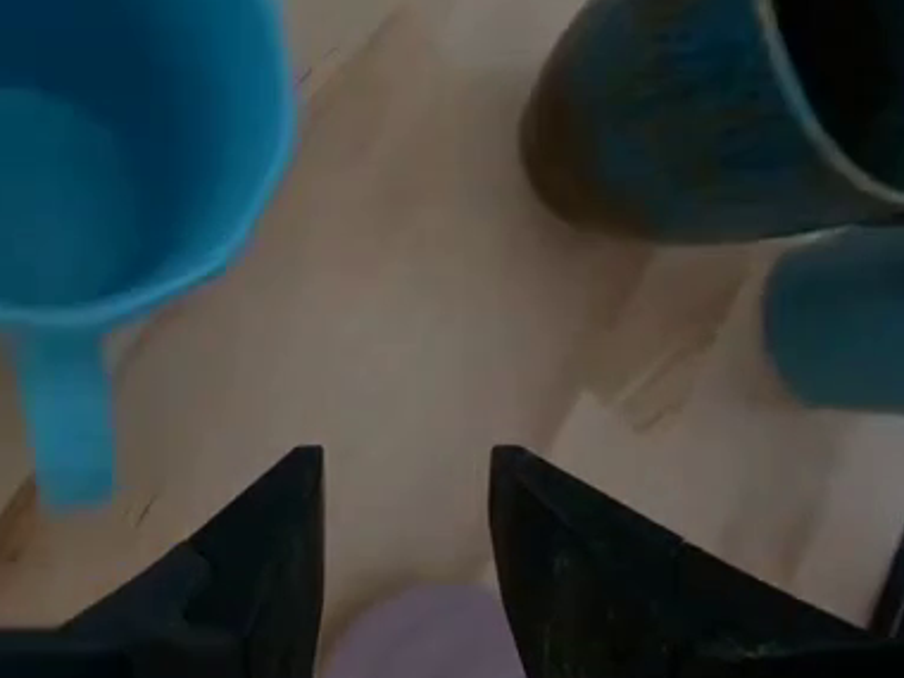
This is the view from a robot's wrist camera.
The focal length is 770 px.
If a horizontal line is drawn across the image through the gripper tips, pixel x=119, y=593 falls below it.
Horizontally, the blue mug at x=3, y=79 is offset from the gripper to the left.
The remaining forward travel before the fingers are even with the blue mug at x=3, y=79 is 4.6 in.
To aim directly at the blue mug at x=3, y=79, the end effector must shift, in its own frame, up.
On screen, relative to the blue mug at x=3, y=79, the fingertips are lower.
